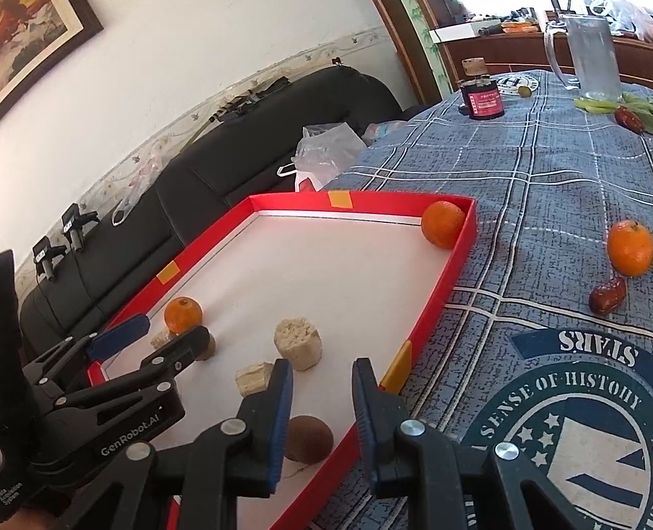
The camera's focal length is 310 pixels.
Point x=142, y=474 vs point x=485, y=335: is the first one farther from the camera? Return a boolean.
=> False
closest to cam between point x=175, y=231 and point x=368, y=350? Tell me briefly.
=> Should be point x=368, y=350.
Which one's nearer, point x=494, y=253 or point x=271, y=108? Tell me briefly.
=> Point x=494, y=253, I think.
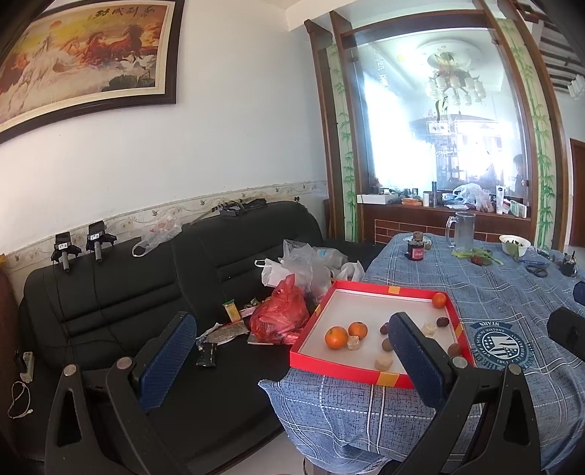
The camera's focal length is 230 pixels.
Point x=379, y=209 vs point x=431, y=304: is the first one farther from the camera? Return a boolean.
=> True
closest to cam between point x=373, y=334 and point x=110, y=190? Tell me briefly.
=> Should be point x=373, y=334.
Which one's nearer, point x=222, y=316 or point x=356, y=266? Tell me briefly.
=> Point x=222, y=316, I think.
